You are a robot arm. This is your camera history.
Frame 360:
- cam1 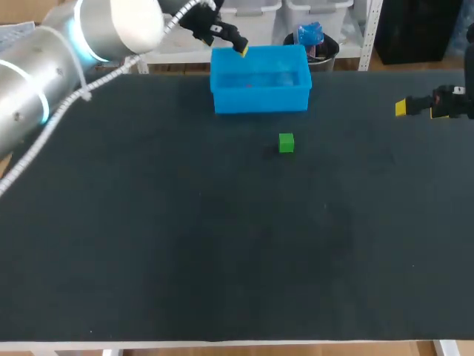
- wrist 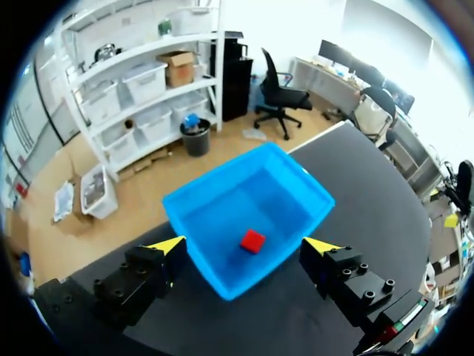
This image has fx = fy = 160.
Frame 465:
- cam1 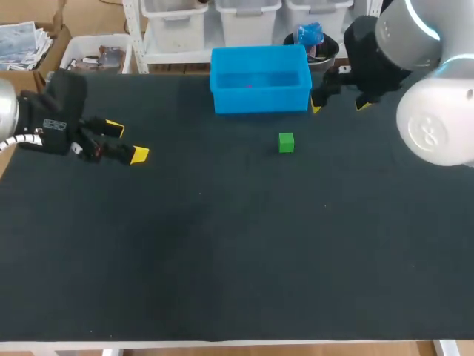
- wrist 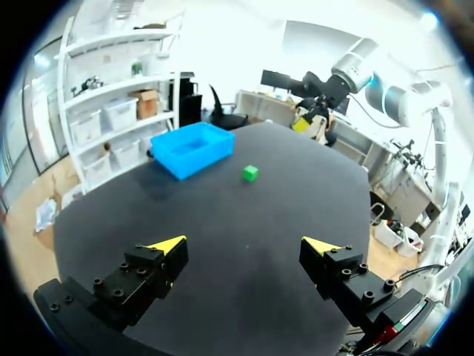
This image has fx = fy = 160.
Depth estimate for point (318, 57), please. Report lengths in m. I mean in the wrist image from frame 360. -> 1.917 m
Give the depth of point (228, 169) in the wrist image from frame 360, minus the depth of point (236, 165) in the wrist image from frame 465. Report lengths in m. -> -0.236 m
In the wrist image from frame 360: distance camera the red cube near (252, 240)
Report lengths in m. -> 0.229 m
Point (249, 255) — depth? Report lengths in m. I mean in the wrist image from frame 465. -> 0.268 m
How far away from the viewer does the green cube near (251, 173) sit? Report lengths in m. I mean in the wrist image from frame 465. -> 0.424 m
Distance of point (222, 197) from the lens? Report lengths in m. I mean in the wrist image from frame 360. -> 0.294 m
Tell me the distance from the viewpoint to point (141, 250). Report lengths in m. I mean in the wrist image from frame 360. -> 0.069 m
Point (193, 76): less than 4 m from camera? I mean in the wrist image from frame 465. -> Yes
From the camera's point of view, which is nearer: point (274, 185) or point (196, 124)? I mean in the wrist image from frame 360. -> Point (274, 185)
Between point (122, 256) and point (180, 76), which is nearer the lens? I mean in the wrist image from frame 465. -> Point (122, 256)
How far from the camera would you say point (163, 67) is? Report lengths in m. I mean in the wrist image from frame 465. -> 0.997 m
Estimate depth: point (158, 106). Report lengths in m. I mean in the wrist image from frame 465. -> 1.317 m
